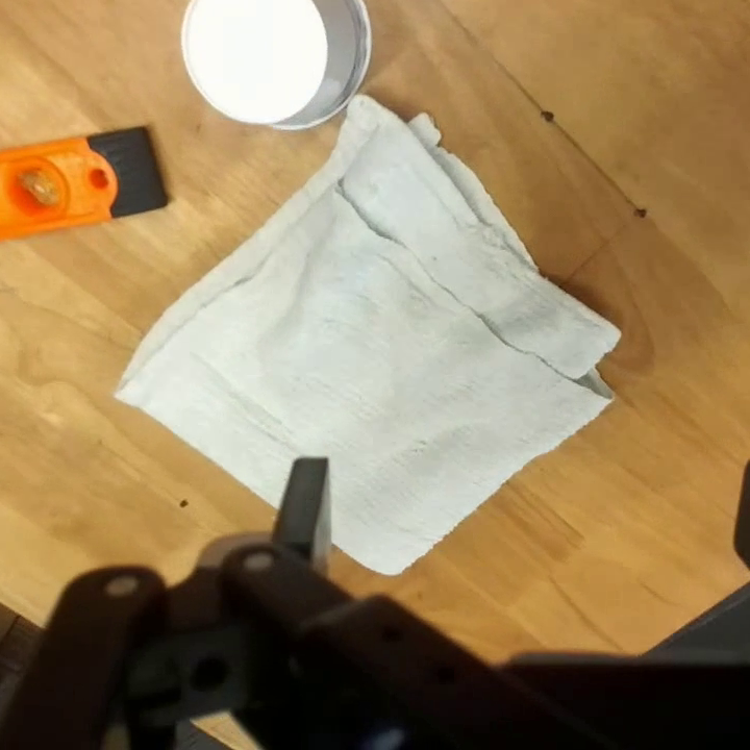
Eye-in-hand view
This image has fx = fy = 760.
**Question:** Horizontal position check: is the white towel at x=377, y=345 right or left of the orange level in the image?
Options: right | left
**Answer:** right

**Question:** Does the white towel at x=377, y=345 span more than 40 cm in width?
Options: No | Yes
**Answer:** No

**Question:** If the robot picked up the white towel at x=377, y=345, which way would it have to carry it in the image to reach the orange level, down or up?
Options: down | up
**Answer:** up

